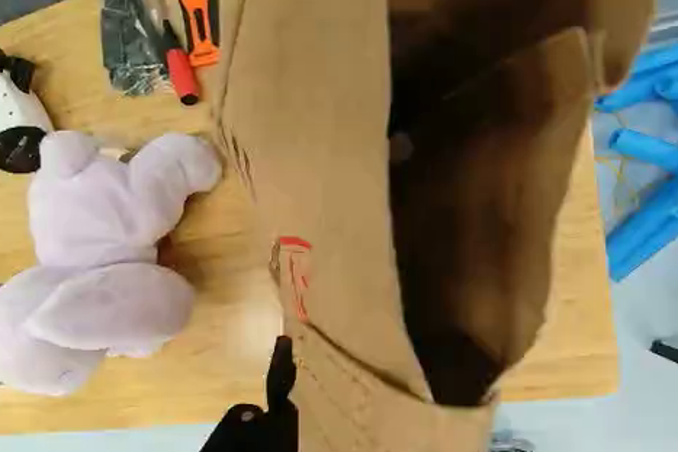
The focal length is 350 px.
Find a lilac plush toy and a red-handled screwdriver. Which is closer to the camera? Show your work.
Lilac plush toy: pixel (99, 255), depth ≈ 34.8 cm
Red-handled screwdriver: pixel (180, 67), depth ≈ 41.7 cm
Compare the depths: 34.8 < 41.7
Closer to the camera: lilac plush toy
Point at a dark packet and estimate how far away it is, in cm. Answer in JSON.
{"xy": [129, 35], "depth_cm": 43.2}
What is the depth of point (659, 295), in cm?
99.3
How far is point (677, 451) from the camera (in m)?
1.018
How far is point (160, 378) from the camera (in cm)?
48.1
